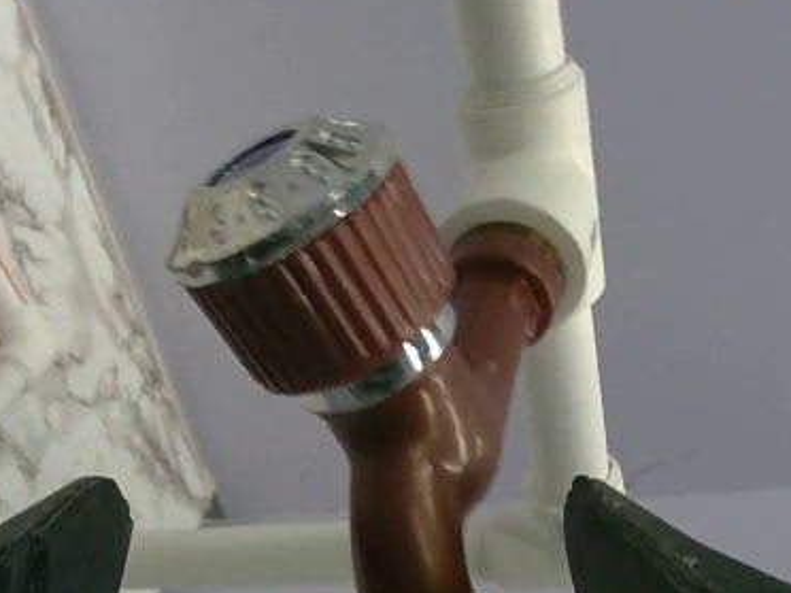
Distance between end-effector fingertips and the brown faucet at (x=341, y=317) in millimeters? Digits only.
45

